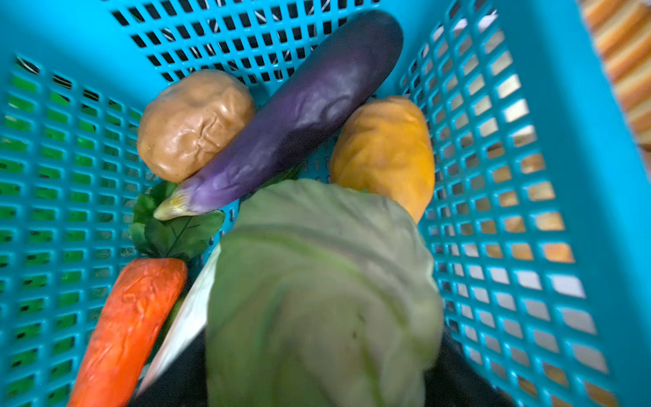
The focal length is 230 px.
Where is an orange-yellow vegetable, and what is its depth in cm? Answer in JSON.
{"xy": [384, 151], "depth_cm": 12.7}
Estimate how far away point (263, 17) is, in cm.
14.9
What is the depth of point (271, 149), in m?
0.147
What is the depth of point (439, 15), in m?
0.133
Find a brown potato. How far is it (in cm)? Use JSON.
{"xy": [193, 119], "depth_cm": 15.0}
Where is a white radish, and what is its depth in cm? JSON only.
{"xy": [186, 317], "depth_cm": 12.7}
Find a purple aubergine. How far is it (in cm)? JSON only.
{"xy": [292, 123], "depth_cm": 14.2}
